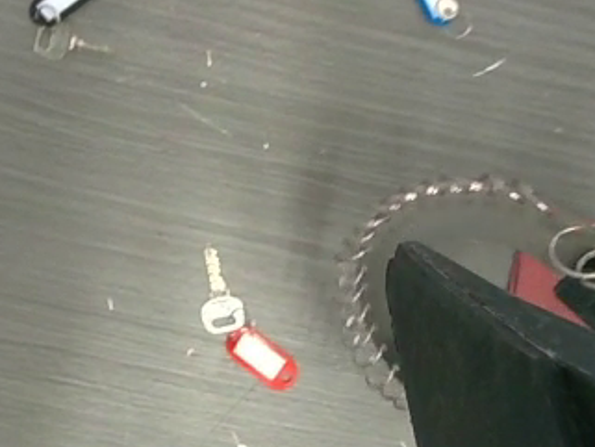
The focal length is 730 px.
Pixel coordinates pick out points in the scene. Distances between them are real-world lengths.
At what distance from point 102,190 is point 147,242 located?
0.04 meters

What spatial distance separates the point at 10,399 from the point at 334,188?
0.24 meters

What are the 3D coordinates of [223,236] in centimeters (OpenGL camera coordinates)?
(-4.7, -0.8, -45.3)

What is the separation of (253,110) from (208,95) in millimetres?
30

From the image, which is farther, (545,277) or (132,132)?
(545,277)

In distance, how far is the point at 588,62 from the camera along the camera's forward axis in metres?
0.51

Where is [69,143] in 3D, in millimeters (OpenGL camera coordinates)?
(-141, 49, -436)

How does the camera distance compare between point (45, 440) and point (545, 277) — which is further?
point (545, 277)

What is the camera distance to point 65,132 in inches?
17.17

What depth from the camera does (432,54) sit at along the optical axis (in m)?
0.49

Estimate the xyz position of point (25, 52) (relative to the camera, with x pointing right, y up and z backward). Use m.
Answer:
(-0.171, 0.107, -0.433)

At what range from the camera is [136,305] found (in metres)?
0.44

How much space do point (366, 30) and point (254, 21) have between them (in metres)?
0.07

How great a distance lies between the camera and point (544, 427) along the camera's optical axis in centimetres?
9.0

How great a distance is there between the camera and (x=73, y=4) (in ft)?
1.43

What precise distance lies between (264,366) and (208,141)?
0.14 meters

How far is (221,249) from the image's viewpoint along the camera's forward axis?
45.2 centimetres

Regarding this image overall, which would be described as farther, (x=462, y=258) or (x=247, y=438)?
(x=462, y=258)

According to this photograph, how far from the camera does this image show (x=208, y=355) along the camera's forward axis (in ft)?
1.47

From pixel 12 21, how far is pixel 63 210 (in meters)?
0.12

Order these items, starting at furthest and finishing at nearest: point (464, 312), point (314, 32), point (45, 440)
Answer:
point (314, 32)
point (45, 440)
point (464, 312)

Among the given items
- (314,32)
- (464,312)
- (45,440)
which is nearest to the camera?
(464,312)

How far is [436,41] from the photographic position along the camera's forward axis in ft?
1.60
